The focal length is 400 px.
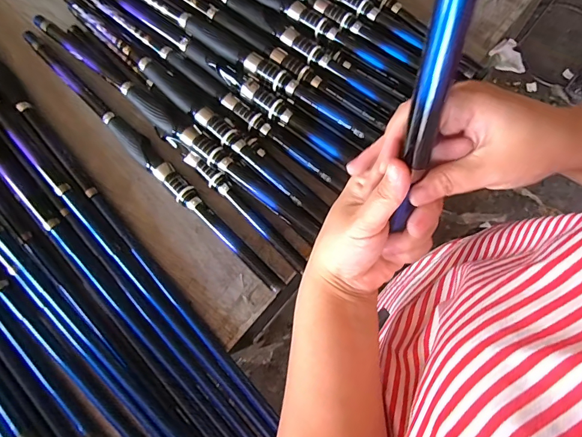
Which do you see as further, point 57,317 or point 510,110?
point 57,317

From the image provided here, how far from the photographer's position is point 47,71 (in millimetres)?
596

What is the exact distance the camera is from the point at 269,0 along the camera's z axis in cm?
54.9

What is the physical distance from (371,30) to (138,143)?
350 millimetres

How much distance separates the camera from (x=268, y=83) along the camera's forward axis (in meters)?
0.509

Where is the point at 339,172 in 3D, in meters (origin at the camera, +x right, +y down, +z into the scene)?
(0.063, -0.060, 0.507)

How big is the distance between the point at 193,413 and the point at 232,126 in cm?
35.8

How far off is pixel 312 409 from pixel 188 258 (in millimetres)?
295

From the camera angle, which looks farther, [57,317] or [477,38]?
[477,38]

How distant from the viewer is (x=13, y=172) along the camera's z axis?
0.543 metres

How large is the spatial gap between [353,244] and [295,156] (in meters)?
0.269

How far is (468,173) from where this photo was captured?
235 millimetres

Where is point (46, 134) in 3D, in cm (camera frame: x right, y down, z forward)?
(-33.6, -11.5, 56.8)

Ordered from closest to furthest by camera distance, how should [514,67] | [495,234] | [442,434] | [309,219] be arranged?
[442,434]
[495,234]
[309,219]
[514,67]

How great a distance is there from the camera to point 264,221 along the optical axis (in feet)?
1.679

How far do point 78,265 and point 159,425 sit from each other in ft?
0.719

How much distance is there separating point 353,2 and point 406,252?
415 millimetres

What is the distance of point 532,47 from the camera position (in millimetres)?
1354

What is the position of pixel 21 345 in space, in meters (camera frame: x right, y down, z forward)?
(-0.328, 0.154, 0.504)

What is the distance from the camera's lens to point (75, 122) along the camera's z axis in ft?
1.903

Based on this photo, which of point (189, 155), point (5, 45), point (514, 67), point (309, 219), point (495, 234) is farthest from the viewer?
point (514, 67)

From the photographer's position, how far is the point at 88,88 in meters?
0.581

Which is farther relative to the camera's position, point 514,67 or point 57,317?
point 514,67
